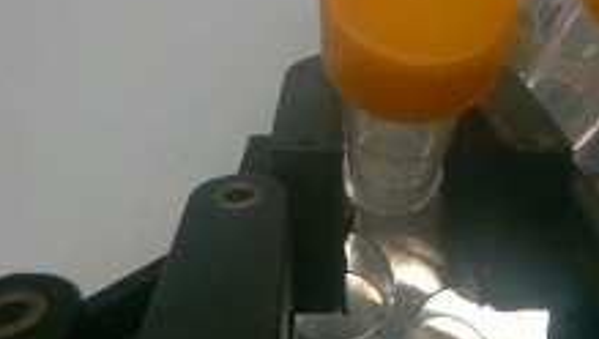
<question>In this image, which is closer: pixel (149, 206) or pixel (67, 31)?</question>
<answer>pixel (149, 206)</answer>
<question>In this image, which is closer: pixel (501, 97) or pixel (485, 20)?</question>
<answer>pixel (485, 20)</answer>
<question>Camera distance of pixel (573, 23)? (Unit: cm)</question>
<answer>7.8cm</answer>
